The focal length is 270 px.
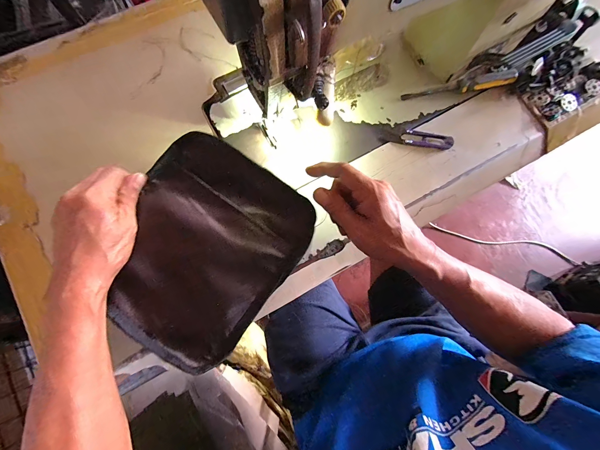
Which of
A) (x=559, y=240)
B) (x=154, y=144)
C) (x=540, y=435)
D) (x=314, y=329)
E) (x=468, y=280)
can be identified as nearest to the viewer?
(x=540, y=435)

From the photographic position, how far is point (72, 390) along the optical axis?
0.723ft

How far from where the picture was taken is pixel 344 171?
0.880ft

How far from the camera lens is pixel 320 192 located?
0.28m

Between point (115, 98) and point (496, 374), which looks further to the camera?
point (115, 98)

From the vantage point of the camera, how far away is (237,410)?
0.69 meters

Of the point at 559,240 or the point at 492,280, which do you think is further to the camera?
the point at 559,240

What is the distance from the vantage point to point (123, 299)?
28.1 centimetres

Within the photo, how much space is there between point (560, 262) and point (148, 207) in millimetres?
1542

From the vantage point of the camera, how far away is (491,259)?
1.15m

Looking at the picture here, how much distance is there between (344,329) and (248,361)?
1.893 ft

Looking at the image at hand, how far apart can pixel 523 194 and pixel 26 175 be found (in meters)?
1.62

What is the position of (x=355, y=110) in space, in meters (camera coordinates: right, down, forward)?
(0.083, -0.170, 0.403)

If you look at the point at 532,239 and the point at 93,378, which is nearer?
the point at 93,378

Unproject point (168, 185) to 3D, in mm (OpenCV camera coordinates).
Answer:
(-146, -44, 301)

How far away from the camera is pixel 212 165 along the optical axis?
30.3 cm

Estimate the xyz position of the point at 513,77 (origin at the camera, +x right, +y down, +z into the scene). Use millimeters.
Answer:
(315, -217, 400)

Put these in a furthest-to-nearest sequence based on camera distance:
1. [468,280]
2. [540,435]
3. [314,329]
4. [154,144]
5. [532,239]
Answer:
1. [532,239]
2. [314,329]
3. [154,144]
4. [468,280]
5. [540,435]

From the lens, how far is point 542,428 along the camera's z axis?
8.66 inches

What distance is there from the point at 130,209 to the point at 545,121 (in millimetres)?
572

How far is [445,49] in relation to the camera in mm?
384

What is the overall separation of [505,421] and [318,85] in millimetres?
350

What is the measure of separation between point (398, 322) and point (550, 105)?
417mm
